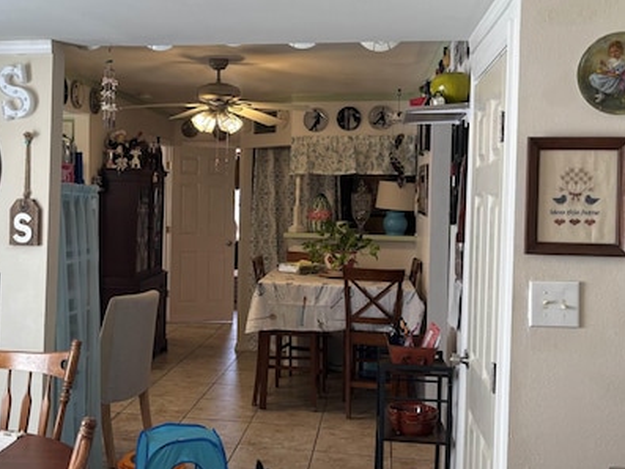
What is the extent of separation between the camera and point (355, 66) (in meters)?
5.08

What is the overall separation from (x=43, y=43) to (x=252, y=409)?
9.81 feet

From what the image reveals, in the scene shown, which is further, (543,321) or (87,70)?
(87,70)

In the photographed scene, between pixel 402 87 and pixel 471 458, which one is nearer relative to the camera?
pixel 471 458

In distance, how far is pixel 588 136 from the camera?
6.72 ft

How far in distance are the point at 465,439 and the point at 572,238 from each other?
3.68ft

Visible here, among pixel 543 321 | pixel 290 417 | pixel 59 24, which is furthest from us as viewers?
pixel 290 417

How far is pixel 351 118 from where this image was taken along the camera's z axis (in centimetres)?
638

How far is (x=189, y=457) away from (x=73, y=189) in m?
1.37

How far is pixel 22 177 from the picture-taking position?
120 inches

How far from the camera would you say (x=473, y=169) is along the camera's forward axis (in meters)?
2.85

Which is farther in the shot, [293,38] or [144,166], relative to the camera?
[144,166]

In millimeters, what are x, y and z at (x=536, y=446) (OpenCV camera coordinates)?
(617, 588, 2108)

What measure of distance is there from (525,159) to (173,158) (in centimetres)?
601

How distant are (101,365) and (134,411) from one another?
1.33 meters

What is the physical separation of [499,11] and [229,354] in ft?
16.1

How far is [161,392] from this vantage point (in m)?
5.37

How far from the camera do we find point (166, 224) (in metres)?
7.83

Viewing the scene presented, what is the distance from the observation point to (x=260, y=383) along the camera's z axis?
510 cm

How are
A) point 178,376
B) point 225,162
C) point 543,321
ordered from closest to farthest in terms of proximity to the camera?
point 543,321
point 178,376
point 225,162

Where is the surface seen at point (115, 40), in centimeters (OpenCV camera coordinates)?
(-84, -83, 300)

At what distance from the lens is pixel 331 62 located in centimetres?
493

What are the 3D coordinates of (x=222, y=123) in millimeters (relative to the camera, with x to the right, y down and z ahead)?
(-679, -840, 5411)
